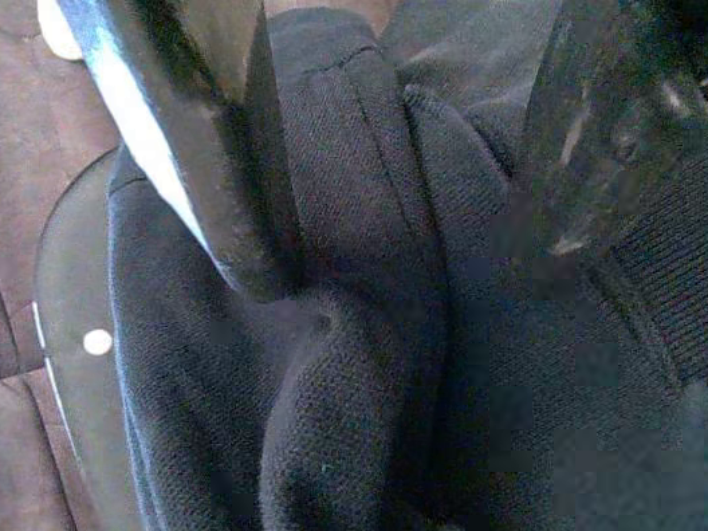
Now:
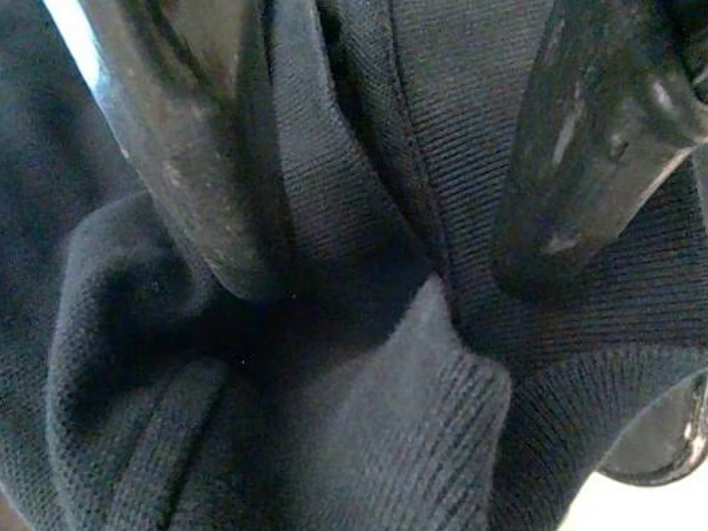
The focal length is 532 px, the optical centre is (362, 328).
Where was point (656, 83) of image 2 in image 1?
on the gripper
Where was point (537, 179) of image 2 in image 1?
on the gripper
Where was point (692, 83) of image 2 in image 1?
on the gripper
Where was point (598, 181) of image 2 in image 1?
on the gripper
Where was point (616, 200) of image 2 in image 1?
on the gripper
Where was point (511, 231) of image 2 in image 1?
on the gripper
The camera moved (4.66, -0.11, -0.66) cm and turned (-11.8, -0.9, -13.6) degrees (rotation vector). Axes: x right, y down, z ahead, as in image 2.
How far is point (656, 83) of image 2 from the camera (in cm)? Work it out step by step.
Same point in image 1: it moves with the camera, so can't triangulate
Estimated depth ~ 5.3 cm
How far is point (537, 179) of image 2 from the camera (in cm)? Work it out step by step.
Same point in image 1: it moves with the camera, so can't triangulate
Estimated depth ~ 6.8 cm
